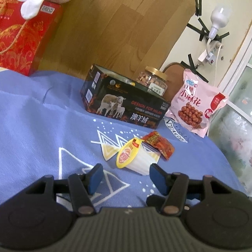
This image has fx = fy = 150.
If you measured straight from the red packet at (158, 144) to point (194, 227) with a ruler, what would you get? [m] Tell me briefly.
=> My estimate is 0.25m.
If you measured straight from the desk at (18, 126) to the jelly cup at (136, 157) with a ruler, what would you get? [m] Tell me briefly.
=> My estimate is 0.16m.
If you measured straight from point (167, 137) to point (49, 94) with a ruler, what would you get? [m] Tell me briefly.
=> My estimate is 0.32m.
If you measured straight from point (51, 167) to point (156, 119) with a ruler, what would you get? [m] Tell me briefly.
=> My estimate is 0.29m.
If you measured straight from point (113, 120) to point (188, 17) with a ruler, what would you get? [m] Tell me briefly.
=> My estimate is 0.53m.
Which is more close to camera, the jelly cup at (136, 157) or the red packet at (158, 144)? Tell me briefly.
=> The jelly cup is closer.
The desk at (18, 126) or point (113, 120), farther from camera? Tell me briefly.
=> The farther one is point (113, 120).
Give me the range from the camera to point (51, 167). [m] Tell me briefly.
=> Point (51, 167) sits about 0.13m away.
